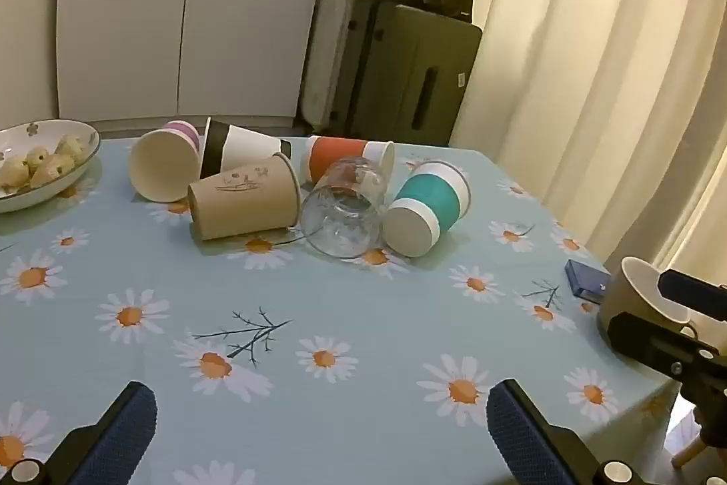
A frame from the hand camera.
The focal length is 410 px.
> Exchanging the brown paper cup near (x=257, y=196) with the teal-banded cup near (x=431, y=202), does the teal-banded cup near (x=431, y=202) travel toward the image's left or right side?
Left
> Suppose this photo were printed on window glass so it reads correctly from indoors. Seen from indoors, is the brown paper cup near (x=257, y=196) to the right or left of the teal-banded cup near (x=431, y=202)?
Left
